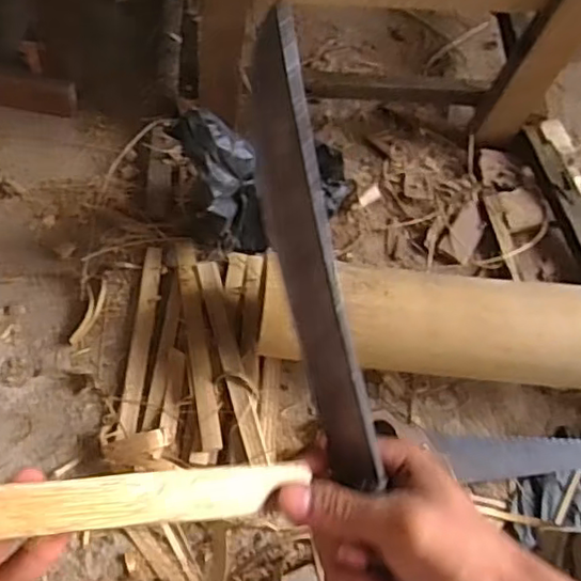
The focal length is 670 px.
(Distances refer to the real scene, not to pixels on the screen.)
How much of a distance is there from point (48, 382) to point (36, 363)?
30 mm

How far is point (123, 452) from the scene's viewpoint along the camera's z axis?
0.725m

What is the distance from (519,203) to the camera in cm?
96.8

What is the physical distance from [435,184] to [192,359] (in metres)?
0.434

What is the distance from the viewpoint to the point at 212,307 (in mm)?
824

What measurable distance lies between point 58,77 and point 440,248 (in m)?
0.589

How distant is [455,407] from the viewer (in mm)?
860

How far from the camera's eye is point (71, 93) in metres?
0.942

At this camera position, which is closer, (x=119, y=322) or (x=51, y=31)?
(x=119, y=322)

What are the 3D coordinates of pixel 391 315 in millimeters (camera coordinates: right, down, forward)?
(103, 28, 746)

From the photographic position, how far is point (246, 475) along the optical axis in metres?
0.322

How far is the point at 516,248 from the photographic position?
94.8 cm

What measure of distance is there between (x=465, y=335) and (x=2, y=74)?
731 millimetres

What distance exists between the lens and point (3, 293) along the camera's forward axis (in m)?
0.822

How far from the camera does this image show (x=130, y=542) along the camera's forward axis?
2.355ft

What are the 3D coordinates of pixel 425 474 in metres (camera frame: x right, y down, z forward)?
(0.064, 0.091, 0.342)

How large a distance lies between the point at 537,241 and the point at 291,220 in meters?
0.706

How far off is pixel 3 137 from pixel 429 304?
0.636 meters

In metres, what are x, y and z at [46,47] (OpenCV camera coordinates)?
(-0.352, -0.347, 0.919)
